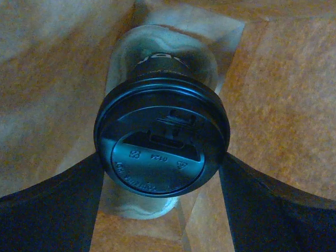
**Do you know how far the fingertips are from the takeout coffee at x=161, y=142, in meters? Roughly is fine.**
roughly 0.03 m

